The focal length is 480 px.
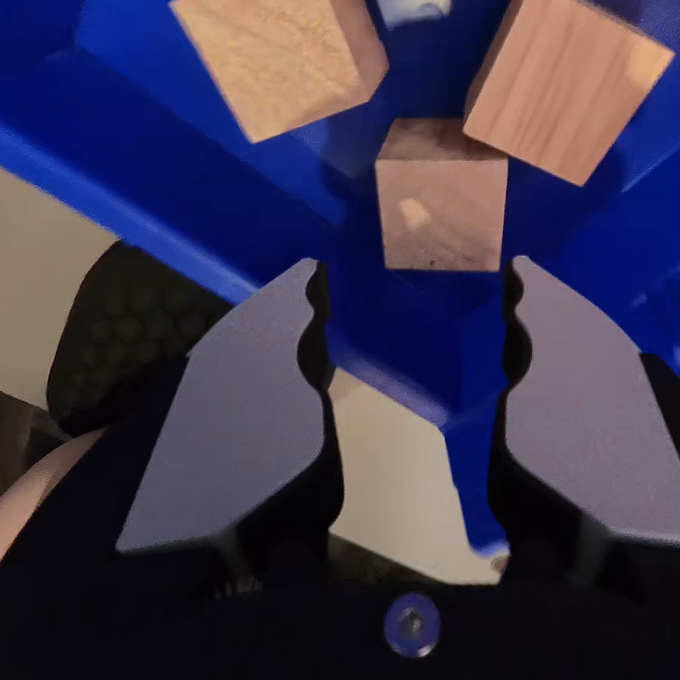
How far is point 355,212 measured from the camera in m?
0.191

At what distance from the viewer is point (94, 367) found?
0.273 m

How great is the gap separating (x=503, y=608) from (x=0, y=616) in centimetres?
5.7

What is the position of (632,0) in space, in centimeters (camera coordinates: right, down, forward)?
(8.6, -10.0, 11.8)

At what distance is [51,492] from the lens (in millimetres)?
79

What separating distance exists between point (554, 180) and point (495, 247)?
1.76 inches

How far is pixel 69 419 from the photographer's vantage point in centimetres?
31.2

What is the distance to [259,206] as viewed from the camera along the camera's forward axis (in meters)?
0.184

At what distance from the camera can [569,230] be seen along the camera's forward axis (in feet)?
0.563

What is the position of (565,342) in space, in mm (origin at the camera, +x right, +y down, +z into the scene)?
(46, 0, 91)

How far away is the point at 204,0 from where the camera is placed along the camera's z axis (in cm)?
11.7

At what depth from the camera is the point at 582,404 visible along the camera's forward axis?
0.078 metres

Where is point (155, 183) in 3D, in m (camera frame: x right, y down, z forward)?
(-0.058, -0.053, 0.166)

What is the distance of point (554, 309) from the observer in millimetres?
100

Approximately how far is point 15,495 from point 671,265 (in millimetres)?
317
